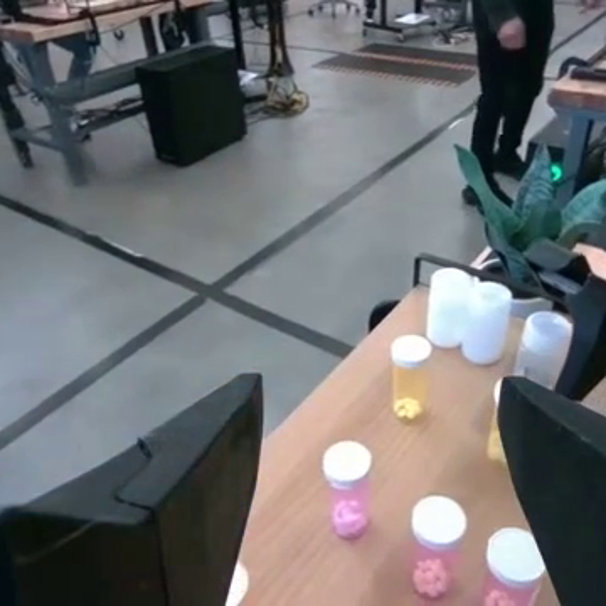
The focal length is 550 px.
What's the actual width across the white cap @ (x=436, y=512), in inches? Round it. 1in
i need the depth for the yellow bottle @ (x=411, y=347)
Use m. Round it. 0.37m
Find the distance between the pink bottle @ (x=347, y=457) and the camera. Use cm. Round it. 30cm
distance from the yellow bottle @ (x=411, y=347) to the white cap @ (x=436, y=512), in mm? 125mm
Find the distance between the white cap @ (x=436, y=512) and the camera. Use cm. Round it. 27cm
